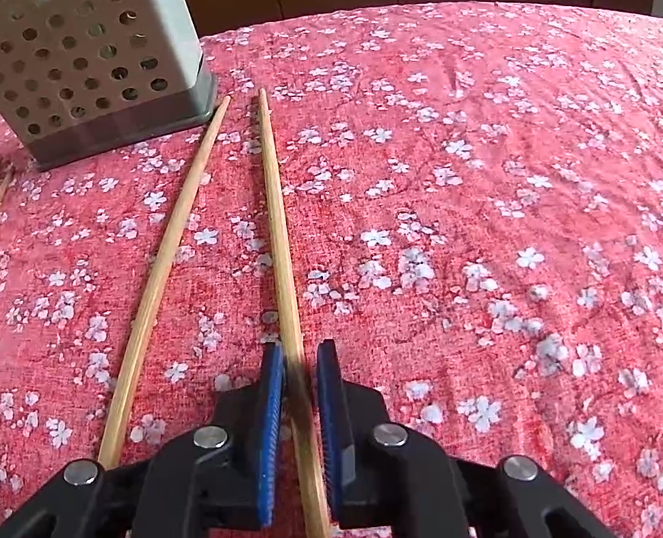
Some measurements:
Query: Pixel <238, 252> is how far from the camera? (Unit: centimeters) Leave out the unit.
Result: 16.4
Query: Need the farther of pixel <199, 8> and pixel <195, 497> from the camera.
Result: pixel <199, 8>
Query: I'd like the distance from the camera to pixel <7, 13>. (Unit: centimeters) Leave out the unit.
Result: 13.5
Query: What's the distance from my viewpoint to pixel <477, 472>? (Unit: centimeters) Leave out the unit.
Result: 7.3
Query: Depth estimate for pixel <489, 376>, please. (Unit: centimeters) Leave out the unit.
Result: 12.4
Query: Is it more than 20 cm from the camera to pixel <450, 6>?
Result: yep
